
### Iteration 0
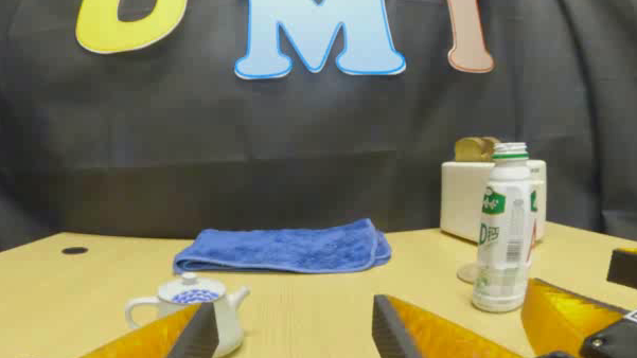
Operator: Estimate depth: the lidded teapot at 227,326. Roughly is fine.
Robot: Approximately 27 centimeters.

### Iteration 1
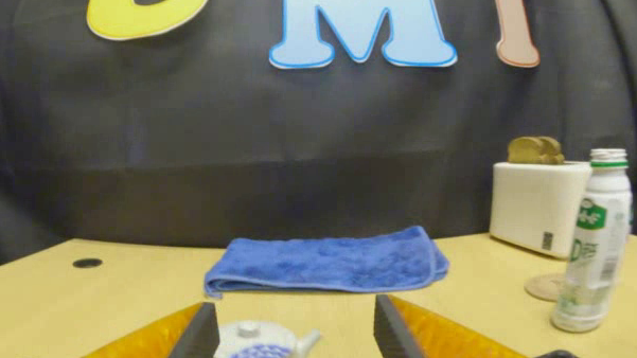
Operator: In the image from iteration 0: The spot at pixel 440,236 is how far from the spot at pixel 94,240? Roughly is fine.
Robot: Around 79 centimeters, point to point.
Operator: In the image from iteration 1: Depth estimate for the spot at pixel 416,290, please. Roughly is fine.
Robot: Roughly 43 centimeters from the viewpoint.
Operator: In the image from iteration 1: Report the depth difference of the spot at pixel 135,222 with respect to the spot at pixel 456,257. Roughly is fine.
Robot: The gap is 10 centimeters.
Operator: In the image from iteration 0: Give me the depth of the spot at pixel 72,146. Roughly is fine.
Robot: 64 centimeters or so.
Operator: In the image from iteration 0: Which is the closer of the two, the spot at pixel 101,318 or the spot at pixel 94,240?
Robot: I'd say the spot at pixel 101,318.
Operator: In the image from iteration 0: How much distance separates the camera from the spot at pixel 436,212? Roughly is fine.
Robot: Close to 74 centimeters.
